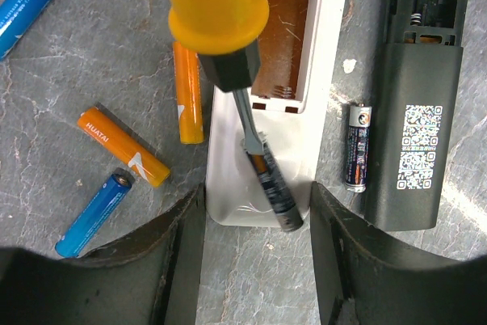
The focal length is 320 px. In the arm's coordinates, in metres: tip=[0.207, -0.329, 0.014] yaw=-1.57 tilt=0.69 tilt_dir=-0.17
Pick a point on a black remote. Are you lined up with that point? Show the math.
Black remote: pixel (420, 119)
Spot straight below the gripper: (258, 193)
Error right in the picture ≈ 0.074 m
Error up in the picture ≈ 0.034 m
Picture right, in the arm's axes = (cos(yaw), sin(yaw)) = (cos(-1.57), sin(-1.57)) = (0.001, -1.000)
Picture up, in the arm's axes = (-sin(yaw), cos(yaw)) = (1.000, 0.001)
Move = error right × picture right + error up × picture up = 0.074 × (0.001, -1.000) + 0.034 × (1.000, 0.001) = (0.034, -0.074) m
Goal = tip + move = (0.207, -0.329) + (0.034, -0.074) = (0.241, -0.403) m
Distance to move = √(0.034² + (-0.074)²) = 0.081 m
Lined up (within 0.02 m)? 0.081 ≥ 0.02, so no
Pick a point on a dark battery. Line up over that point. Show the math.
Dark battery: pixel (276, 192)
Spot straight below the gripper: (258, 193)
Error right in the picture ≈ 0.005 m
Error up in the picture ≈ 0.005 m
Picture right, in the arm's axes = (cos(yaw), sin(yaw)) = (cos(-1.57), sin(-1.57)) = (0.001, -1.000)
Picture up, in the arm's axes = (-sin(yaw), cos(yaw)) = (1.000, 0.001)
Move = error right × picture right + error up × picture up = 0.005 × (0.001, -1.000) + 0.005 × (1.000, 0.001) = (0.005, -0.005) m
Goal = tip + move = (0.207, -0.329) + (0.005, -0.005) = (0.212, -0.334) m
Distance to move = √(0.005² + (-0.005)²) = 0.007 m
Lined up before the move (within 0.02 m)? 0.007 < 0.02, so yes
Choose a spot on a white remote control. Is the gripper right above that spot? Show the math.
White remote control: pixel (279, 78)
Spot straight below the gripper: (258, 193)
Error right in the picture ≈ 0.008 m
Error up in the picture ≈ 0.052 m
Picture right, in the arm's axes = (cos(yaw), sin(yaw)) = (cos(-1.57), sin(-1.57)) = (0.001, -1.000)
Picture up, in the arm's axes = (-sin(yaw), cos(yaw)) = (1.000, 0.001)
Move = error right × picture right + error up × picture up = 0.008 × (0.001, -1.000) + 0.052 × (1.000, 0.001) = (0.052, -0.008) m
Goal = tip + move = (0.207, -0.329) + (0.052, -0.008) = (0.259, -0.337) m
Distance to move = √(0.052² + (-0.008)²) = 0.053 m
Lined up (within 0.02 m)? 0.053 ≥ 0.02, so no
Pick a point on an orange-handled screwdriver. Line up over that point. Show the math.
Orange-handled screwdriver: pixel (214, 6)
Spot straight below the gripper: (258, 193)
Error right in the picture ≈ -0.018 m
Error up in the picture ≈ 0.061 m
Picture right, in the arm's axes = (cos(yaw), sin(yaw)) = (cos(-1.57), sin(-1.57)) = (0.001, -1.000)
Picture up, in the arm's axes = (-sin(yaw), cos(yaw)) = (1.000, 0.001)
Move = error right × picture right + error up × picture up = -0.018 × (0.001, -1.000) + 0.061 × (1.000, 0.001) = (0.061, 0.018) m
Goal = tip + move = (0.207, -0.329) + (0.061, 0.018) = (0.268, -0.311) m
Distance to move = √(0.061² + 0.018²) = 0.064 m
Lined up before the move (within 0.02 m)? 0.064 ≥ 0.02, so no
